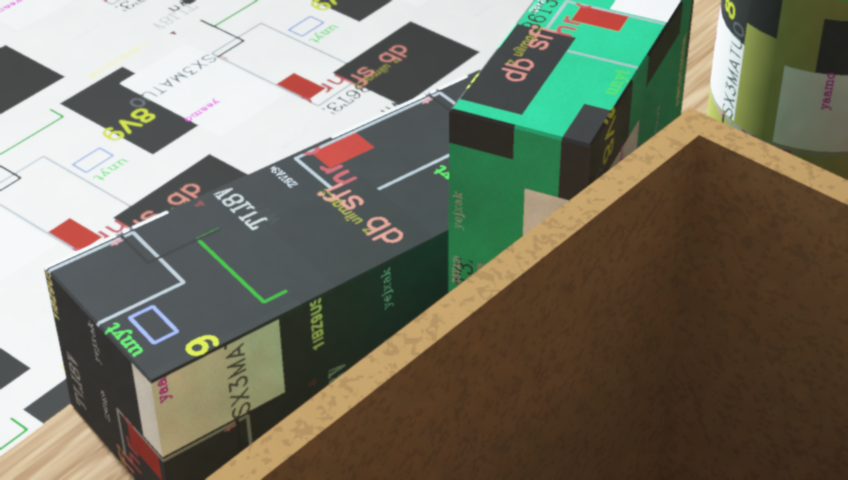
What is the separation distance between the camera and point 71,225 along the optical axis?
75.64 inches

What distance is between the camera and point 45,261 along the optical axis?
187.3 centimetres

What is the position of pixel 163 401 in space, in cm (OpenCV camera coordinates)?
(-8.3, 5.1, 53.2)

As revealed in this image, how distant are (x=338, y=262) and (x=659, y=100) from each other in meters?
0.128

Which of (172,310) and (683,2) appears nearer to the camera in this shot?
(683,2)

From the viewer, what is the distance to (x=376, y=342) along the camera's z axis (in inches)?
23.08

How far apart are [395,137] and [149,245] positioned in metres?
0.104

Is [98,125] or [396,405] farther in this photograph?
[98,125]

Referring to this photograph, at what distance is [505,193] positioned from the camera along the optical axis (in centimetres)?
46.7

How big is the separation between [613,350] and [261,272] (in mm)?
145

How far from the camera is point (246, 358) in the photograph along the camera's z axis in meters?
0.547

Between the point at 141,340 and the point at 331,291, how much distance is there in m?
0.065

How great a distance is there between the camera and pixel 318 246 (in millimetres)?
574

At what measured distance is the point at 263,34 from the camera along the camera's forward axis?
87.61 inches

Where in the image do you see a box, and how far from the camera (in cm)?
(256, 292), 55.6 cm

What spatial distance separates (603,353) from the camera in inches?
18.29

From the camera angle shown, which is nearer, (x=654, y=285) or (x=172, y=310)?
(x=654, y=285)

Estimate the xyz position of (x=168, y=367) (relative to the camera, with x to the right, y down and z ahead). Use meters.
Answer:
(-0.081, 0.040, 0.529)
